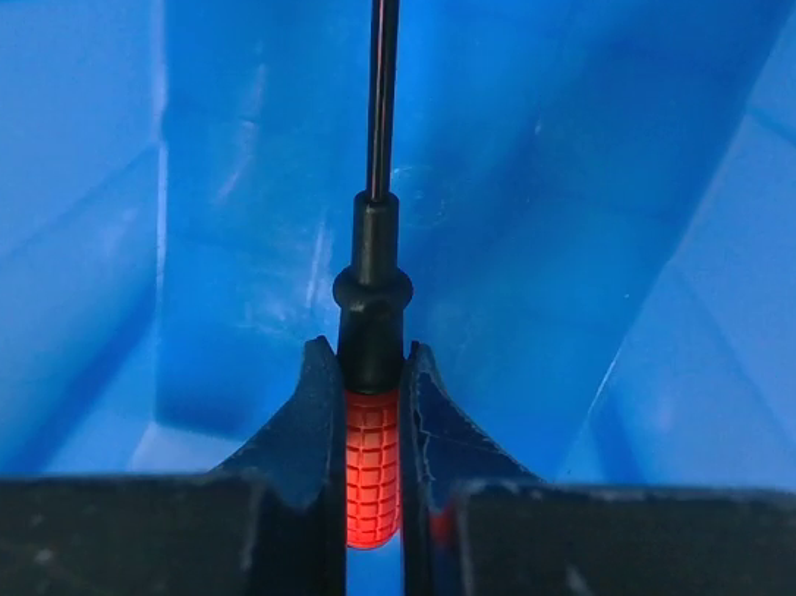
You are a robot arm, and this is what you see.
Estimate how far the bin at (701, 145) sits to the left or right of the gripper tips. Report lengths in inches. Tell me briefly. Roughly 3 inches to the right for the bin.
